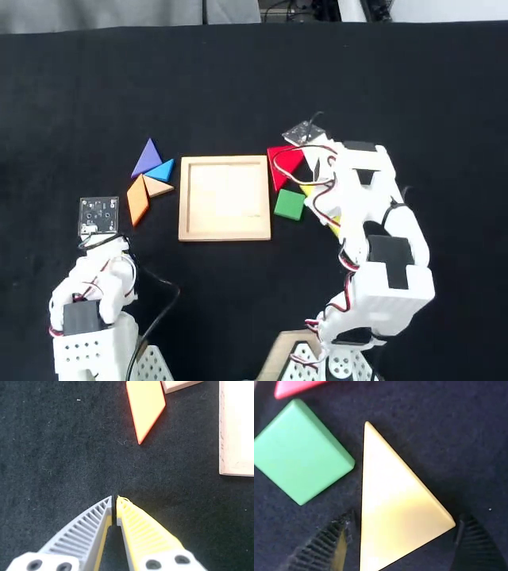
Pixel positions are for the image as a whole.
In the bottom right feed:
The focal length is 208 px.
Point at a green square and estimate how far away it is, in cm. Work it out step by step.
Pixel: (296, 452)
Edge pixels: (274, 482), (327, 429)
Apparent size = sqrt((327 - 274)**2 + (482 - 429)**2) = 75 px
Actual size ~ 3.6 cm
Depth = focal length * actual size / apparent size = 208 * 3.6 / 75 = 10.0 cm
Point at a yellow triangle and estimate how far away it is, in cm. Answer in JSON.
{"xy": [397, 514], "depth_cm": 11.0}
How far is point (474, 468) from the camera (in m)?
0.099
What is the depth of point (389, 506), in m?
0.108
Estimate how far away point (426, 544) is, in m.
0.124
